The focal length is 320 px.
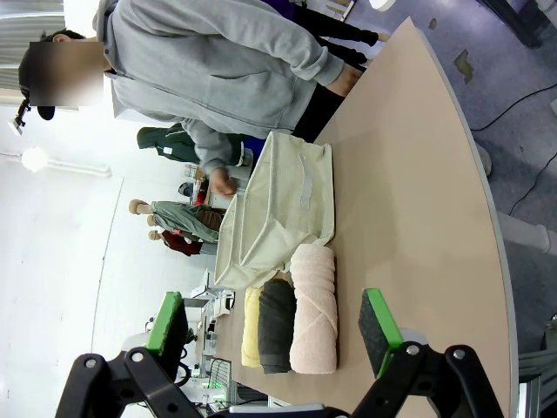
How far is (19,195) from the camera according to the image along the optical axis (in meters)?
3.875

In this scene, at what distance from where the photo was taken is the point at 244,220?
79.2 cm

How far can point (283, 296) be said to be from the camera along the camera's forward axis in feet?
2.198

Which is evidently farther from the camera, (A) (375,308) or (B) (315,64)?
(B) (315,64)

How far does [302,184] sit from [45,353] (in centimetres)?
482.3

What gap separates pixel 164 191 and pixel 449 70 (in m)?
4.666

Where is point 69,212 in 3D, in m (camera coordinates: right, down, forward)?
(-3.305, -0.039, 4.207)

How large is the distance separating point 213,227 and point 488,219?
254.6 cm

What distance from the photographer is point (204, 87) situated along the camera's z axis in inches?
27.73

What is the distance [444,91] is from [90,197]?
523.3 centimetres

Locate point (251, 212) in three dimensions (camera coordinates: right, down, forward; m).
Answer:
(-0.069, -0.006, 0.789)

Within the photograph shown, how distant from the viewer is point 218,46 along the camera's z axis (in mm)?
647

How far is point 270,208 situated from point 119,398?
0.462m

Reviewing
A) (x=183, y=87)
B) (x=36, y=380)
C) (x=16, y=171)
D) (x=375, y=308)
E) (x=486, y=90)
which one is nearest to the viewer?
(x=375, y=308)

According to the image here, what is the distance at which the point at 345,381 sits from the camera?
44.1 cm

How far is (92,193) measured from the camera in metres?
4.486

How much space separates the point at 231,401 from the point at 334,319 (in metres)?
1.794

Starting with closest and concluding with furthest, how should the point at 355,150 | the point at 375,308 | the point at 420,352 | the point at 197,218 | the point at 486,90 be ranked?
the point at 420,352 → the point at 375,308 → the point at 355,150 → the point at 486,90 → the point at 197,218

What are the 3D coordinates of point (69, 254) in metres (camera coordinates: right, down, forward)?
(-3.172, 0.593, 4.011)

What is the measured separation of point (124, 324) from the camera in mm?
4079

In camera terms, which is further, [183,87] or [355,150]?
[183,87]

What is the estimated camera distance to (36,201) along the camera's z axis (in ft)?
13.113

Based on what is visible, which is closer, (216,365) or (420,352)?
(420,352)
